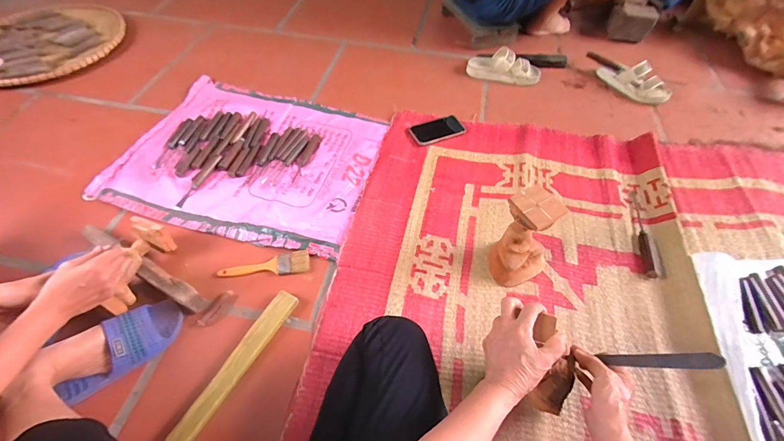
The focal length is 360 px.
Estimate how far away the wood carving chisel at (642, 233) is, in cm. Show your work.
Edges: (632, 190), (653, 278)
True size parallel to the image plane ~ 20.3 cm
Apparent size = sqrt((653 - 632)**2 + (278 - 190)**2) = 90 px
Distance = focal length * true size / apparent size = 360 * 20.3 / 90 = 81.2 cm
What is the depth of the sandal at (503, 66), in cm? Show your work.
Edges: (467, 61), (541, 74)
True size parallel to the image plane ~ 23.1 cm
Apparent size = sqrt((541 - 467)**2 + (74 - 61)**2) = 75 px
Distance = focal length * true size / apparent size = 360 * 23.1 / 75 = 110.9 cm
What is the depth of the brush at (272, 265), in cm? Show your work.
Edges: (216, 275), (310, 260)
True size parallel to the image plane ~ 19.3 cm
Apparent size = sqrt((310 - 216)**2 + (275 - 260)**2) = 95 px
Distance = focal length * true size / apparent size = 360 * 19.3 / 95 = 73.1 cm
